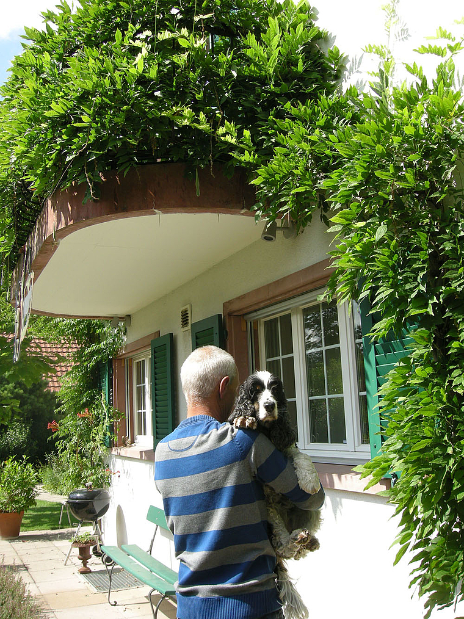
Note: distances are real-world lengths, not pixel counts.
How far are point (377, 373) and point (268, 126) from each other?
1.61m

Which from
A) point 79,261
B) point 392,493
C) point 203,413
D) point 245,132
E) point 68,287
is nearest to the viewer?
point 203,413

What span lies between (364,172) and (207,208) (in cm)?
159

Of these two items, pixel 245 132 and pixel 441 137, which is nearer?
pixel 441 137

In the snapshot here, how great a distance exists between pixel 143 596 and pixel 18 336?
3.12 m

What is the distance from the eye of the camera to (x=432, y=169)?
2.62m

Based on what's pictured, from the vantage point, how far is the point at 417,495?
7.61ft

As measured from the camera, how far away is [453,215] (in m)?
2.51

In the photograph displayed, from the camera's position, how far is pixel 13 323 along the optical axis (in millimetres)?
9906

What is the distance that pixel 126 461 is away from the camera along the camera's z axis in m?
8.17

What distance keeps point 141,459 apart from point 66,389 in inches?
134

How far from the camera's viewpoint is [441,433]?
7.57ft

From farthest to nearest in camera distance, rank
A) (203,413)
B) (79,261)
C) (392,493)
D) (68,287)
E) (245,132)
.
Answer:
(68,287), (79,261), (245,132), (392,493), (203,413)

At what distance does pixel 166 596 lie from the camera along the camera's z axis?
475cm

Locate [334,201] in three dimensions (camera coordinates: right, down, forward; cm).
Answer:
(53, -56, 304)

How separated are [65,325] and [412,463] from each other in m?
8.32

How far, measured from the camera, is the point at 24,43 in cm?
433

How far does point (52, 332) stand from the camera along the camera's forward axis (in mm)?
10133

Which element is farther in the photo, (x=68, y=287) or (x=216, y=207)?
(x=68, y=287)

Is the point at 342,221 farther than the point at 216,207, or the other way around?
the point at 216,207

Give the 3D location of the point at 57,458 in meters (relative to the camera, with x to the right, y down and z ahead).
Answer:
(-3.85, 3.28, 12.83)

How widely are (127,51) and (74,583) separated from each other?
19.6 feet

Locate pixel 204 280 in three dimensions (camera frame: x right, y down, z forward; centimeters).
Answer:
(-28, -29, 588)
